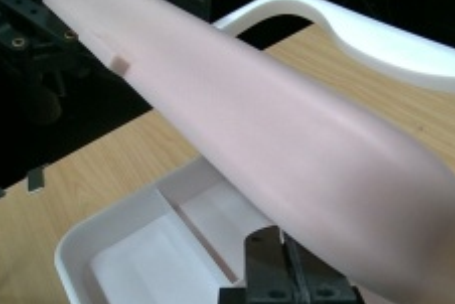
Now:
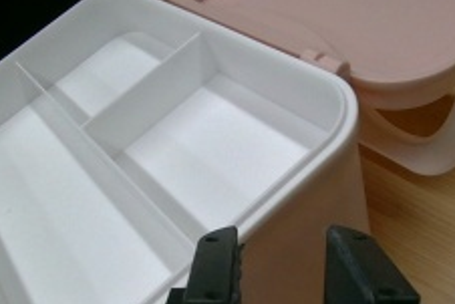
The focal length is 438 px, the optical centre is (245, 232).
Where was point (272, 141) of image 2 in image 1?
out of view
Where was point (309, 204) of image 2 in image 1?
out of view
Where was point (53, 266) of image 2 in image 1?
out of view
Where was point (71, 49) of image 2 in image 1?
[201, 179]
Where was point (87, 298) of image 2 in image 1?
out of view
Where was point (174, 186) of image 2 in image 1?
out of view
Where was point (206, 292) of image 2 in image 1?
on the gripper
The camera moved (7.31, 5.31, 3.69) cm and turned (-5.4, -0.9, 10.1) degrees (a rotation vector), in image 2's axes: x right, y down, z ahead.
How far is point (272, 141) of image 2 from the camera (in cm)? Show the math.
Match in image 1: out of view, so can't triangulate
Depth by eye ≈ 18.5 cm
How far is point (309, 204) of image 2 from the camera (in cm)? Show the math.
Match in image 1: out of view, so can't triangulate
Depth by eye ≈ 15.0 cm
